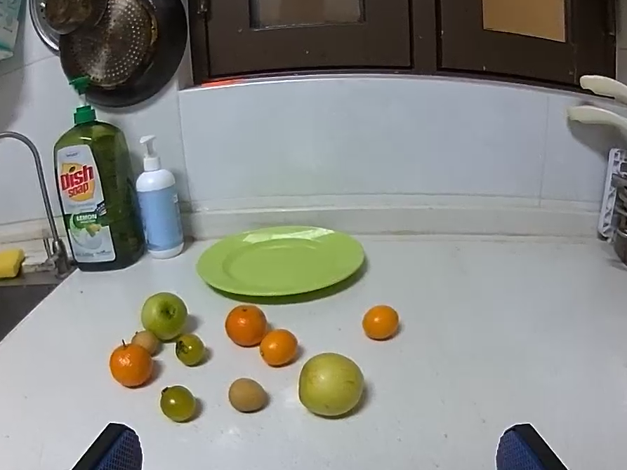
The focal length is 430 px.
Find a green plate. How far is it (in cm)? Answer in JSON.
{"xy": [276, 259], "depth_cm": 60.0}
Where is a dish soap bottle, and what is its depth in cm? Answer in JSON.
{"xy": [93, 158], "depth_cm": 52.3}
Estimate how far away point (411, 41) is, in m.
0.606
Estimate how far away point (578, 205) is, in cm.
65.3
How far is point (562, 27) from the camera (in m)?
0.575
